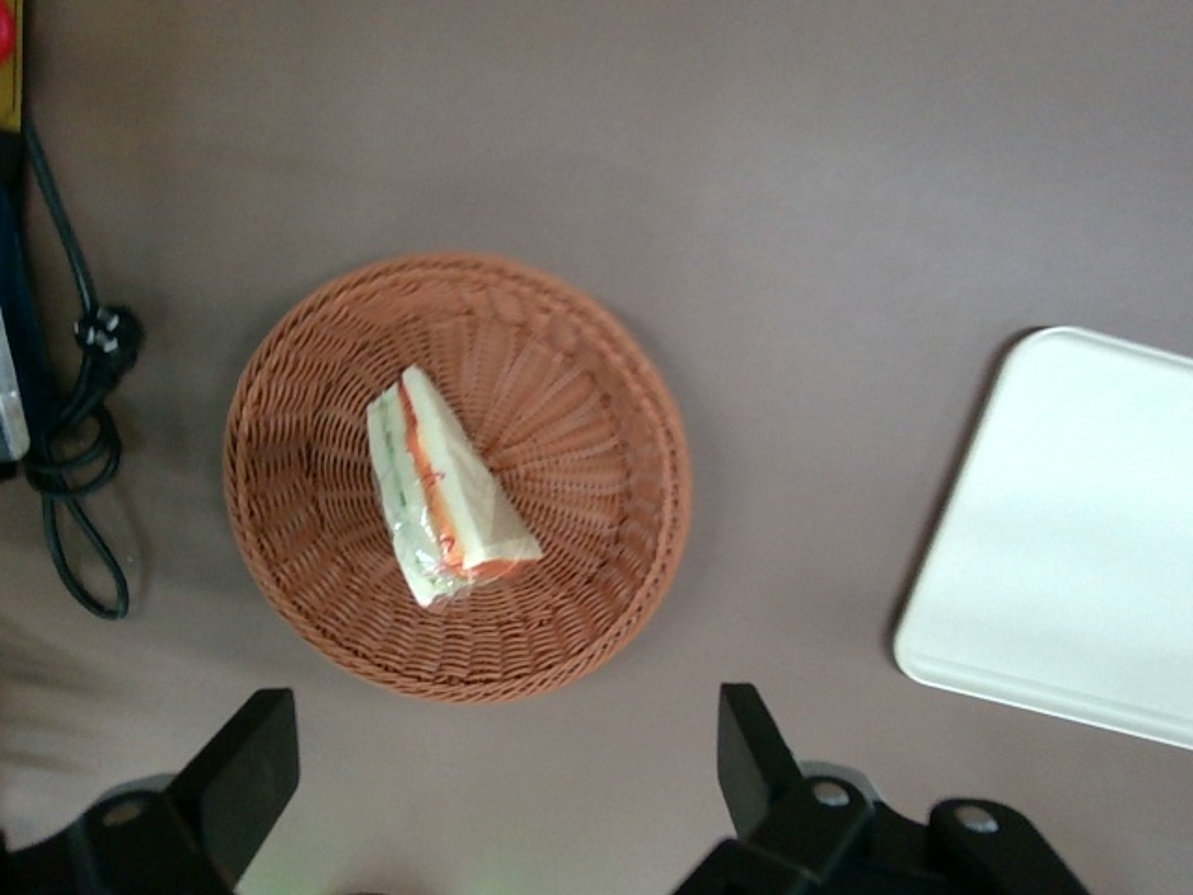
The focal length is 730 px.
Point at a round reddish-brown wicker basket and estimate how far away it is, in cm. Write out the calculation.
Position in the image: (565, 409)
Endpoints: (226, 479), (690, 479)
Size in pixels = 690 - 226 = 464 px
Actual size ≈ 29.3 cm
Depth = focal length · actual size / size in pixels = 730 · 29.3 / 464 = 46.1 cm
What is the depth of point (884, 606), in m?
0.521
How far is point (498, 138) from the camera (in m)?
0.451
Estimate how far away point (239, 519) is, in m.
0.464
